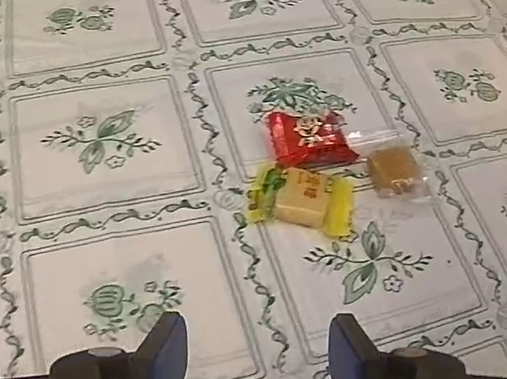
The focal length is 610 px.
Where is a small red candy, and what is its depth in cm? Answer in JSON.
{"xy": [300, 140], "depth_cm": 27.7}
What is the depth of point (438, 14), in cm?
35.8
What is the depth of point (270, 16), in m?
0.34
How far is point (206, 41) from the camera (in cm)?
32.1
